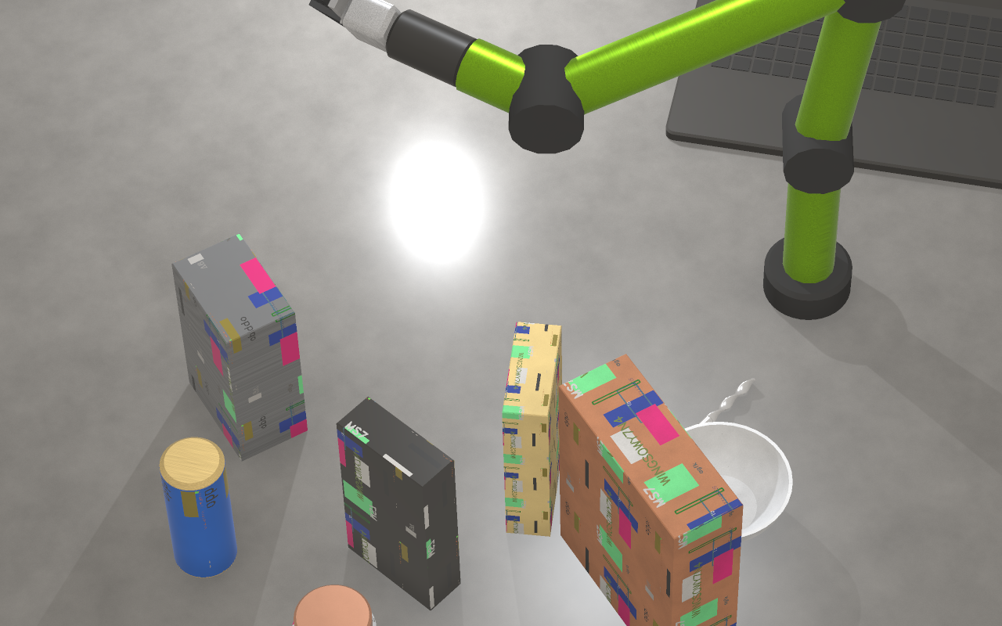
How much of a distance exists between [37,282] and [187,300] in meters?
0.250

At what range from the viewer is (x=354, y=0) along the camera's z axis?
109.21 inches

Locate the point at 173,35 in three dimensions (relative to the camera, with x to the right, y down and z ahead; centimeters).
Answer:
(-30.9, -26.2, 330.1)

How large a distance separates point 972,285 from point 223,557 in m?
0.713

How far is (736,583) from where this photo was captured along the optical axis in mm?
2781

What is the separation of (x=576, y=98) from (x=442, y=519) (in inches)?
14.14

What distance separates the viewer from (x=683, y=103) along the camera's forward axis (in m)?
3.218

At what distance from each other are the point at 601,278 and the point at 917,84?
364mm

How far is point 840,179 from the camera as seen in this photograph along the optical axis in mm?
2930

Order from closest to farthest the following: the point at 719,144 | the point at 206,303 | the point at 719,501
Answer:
the point at 719,501 < the point at 206,303 < the point at 719,144

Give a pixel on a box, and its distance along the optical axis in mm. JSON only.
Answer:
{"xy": [532, 429], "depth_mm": 2818}

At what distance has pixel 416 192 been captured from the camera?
3174mm

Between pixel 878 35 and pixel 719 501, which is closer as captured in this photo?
pixel 719 501

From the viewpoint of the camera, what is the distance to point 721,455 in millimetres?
2965

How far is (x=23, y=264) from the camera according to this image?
3.131 meters

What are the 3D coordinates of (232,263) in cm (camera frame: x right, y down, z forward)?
(-22.4, -4.1, 291.4)

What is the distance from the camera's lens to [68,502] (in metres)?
2.968

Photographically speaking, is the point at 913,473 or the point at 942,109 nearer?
the point at 913,473
